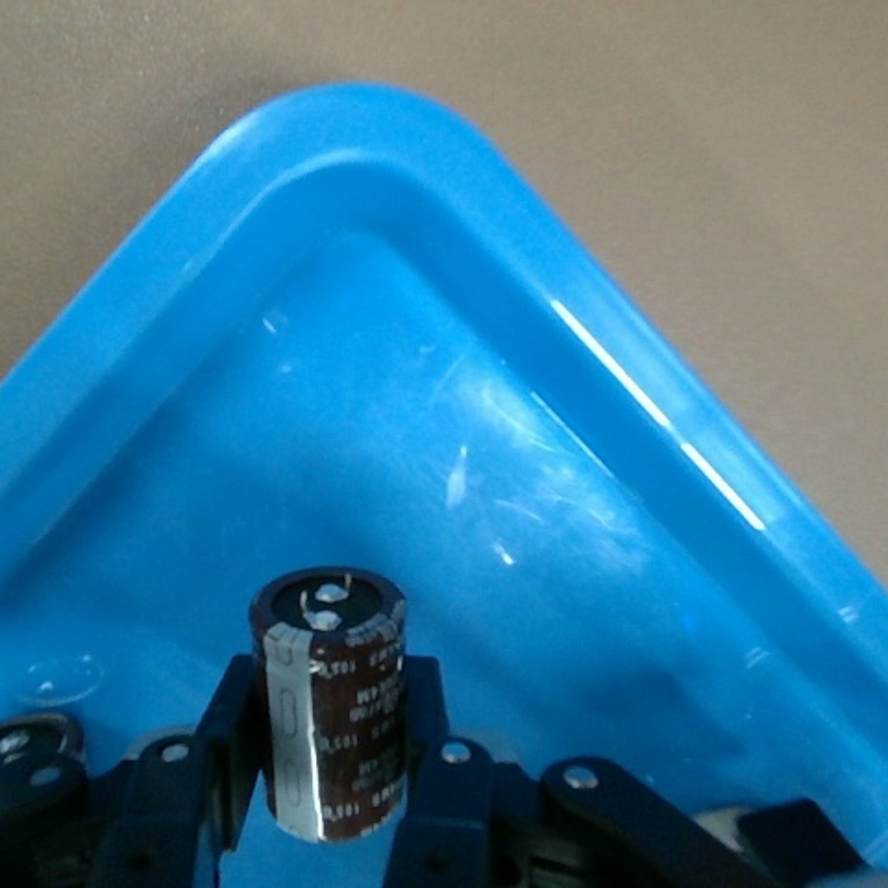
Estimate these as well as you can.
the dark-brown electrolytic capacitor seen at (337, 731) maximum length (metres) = 0.051
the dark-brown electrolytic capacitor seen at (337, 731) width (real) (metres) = 0.026
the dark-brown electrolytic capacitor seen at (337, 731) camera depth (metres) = 0.127
